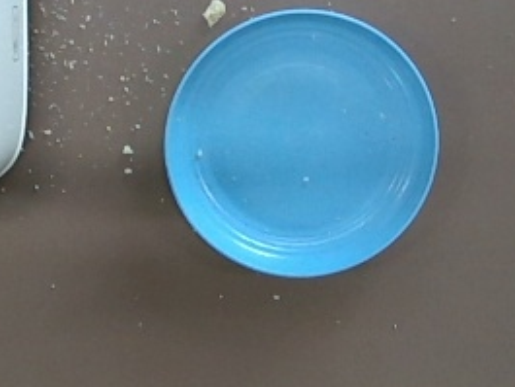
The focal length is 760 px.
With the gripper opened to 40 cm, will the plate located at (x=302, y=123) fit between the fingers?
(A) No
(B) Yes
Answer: B
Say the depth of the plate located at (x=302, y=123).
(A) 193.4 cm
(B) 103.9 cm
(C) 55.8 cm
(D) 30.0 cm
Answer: C
